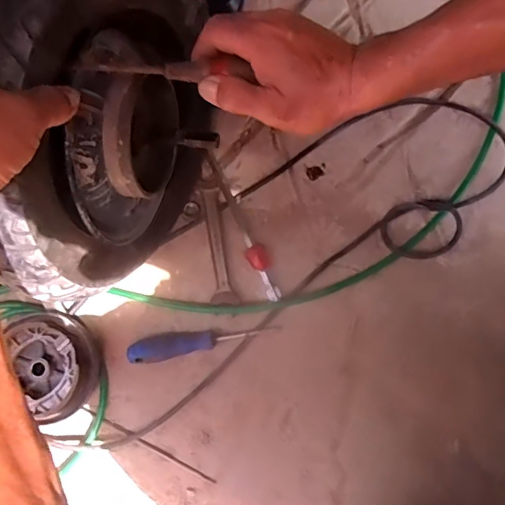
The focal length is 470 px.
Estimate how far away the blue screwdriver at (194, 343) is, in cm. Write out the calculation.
Edges: (130, 363), (278, 326)
True span across the view ≈ 18.1 cm
Span in pixels = √((278 - 130)² + (363 - 326)²) = 153 px
Depth = focal length × true span / span in pixels = 470 × 18.1 / 153 = 55.6 cm
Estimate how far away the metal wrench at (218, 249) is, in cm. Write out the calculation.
Edges: (212, 181), (226, 303)
True span across the view ≈ 15.4 cm
Span in pixels = √((226 - 212)² + (303 - 181)²) = 123 px
Depth = focal length × true span / span in pixels = 470 × 15.4 / 123 = 58.8 cm
